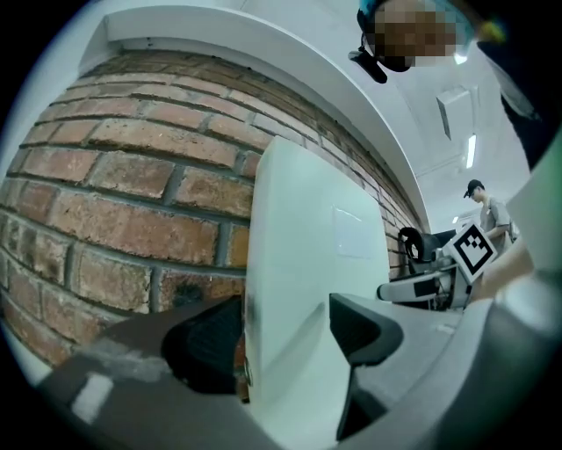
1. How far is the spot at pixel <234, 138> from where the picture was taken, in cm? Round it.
That's 17 centimetres.
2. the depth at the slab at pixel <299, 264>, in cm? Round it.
Estimated at 9 centimetres.
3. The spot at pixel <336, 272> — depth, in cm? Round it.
The camera is 11 centimetres from the spot at pixel <336, 272>.
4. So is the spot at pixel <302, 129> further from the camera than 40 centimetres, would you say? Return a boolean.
false
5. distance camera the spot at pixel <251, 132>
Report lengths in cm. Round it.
It's about 19 centimetres away.
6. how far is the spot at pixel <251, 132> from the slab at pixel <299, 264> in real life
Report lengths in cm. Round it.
22 centimetres
